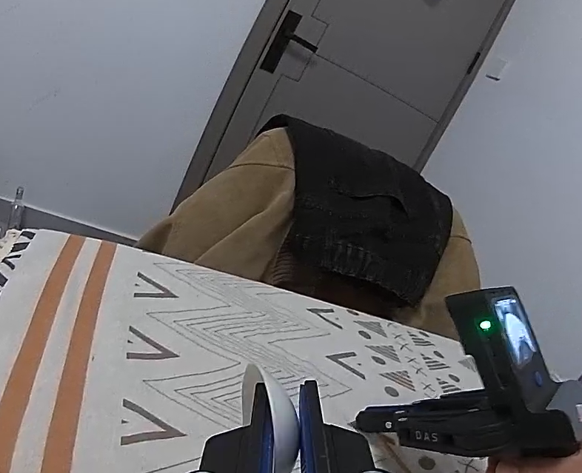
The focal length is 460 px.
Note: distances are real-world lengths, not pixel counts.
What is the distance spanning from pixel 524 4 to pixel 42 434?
204.0cm

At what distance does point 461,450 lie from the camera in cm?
24.2

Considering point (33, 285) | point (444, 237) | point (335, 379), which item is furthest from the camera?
point (444, 237)

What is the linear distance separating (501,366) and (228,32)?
1.49 meters

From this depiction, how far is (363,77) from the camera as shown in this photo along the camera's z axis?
165.1 cm

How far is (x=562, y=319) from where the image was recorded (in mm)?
1085

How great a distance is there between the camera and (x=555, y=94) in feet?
4.31

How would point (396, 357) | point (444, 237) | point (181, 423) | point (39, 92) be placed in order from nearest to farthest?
point (181, 423) < point (396, 357) < point (444, 237) < point (39, 92)

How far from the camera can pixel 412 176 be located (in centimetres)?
72.4

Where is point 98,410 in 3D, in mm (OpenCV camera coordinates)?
(-122, 107, 253)

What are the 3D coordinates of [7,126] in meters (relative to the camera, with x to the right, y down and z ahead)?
(-1.020, -0.424, 1.395)

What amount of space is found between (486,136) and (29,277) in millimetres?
1633

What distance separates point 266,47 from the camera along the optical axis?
4.981 ft

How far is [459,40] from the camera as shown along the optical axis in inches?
65.01

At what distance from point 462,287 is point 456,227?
105 millimetres

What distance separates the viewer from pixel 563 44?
1.31 metres

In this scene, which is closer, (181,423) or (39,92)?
(181,423)

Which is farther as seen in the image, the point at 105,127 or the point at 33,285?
the point at 105,127

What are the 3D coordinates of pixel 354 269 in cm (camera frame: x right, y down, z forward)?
(8.5, 4.4, 60.8)

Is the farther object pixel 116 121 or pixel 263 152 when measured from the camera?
pixel 116 121

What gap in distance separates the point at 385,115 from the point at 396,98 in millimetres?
84

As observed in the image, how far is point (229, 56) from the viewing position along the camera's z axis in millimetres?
1506

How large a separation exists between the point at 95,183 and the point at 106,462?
154.7cm
